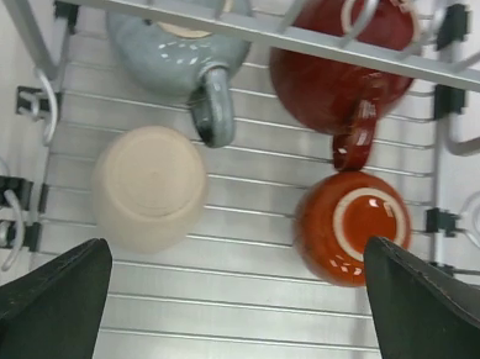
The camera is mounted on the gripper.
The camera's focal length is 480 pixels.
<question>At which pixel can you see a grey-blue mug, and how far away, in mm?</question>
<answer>(162,62), 287 millimeters</answer>
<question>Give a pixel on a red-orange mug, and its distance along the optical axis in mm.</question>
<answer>(355,225), 315 millimeters</answer>
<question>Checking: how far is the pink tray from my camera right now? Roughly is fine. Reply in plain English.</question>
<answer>I can't tell, because I don't see any pink tray.</answer>
